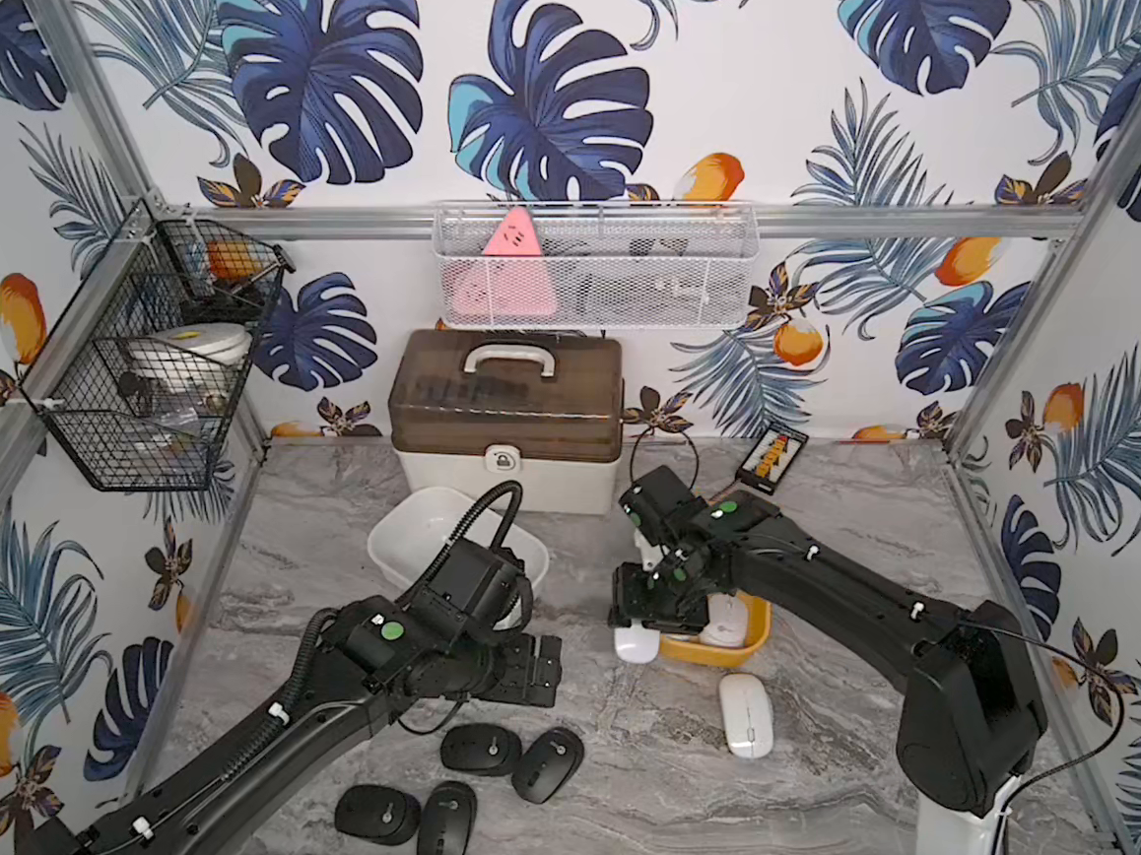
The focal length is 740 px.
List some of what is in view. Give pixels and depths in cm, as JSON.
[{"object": "pink triangle card", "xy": [509, 281], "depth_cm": 88.5}, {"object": "black wire basket", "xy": [140, 389], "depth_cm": 95.7}, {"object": "small black phone", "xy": [773, 455], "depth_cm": 119.9}]
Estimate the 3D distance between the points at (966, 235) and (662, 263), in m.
0.401
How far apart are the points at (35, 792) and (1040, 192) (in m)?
1.358
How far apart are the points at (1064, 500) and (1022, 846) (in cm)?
46.3
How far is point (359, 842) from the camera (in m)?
0.832
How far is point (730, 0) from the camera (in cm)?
77.2
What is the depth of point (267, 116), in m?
0.860
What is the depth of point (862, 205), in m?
0.947
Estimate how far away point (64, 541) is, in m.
0.803
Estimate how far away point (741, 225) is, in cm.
93.6
